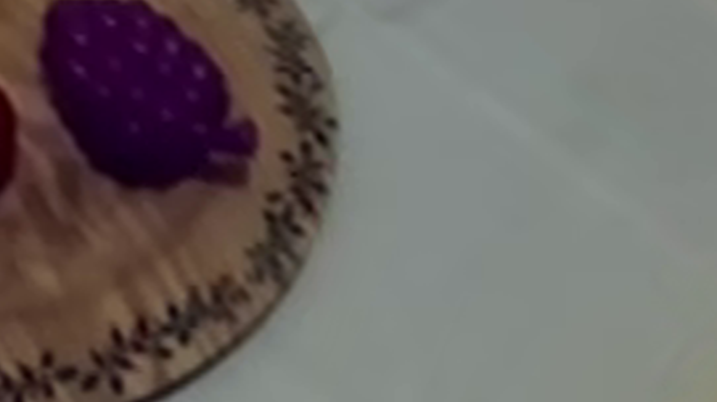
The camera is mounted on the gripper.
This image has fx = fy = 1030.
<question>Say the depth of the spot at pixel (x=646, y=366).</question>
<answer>Approximately 437 mm.</answer>
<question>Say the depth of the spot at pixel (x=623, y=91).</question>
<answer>Approximately 528 mm.</answer>
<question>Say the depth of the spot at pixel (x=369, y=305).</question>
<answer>Approximately 426 mm.</answer>
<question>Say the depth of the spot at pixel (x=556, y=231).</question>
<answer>Approximately 468 mm.</answer>
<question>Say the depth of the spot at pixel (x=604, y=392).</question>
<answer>Approximately 425 mm.</answer>
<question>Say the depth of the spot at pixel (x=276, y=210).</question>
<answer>Approximately 430 mm.</answer>
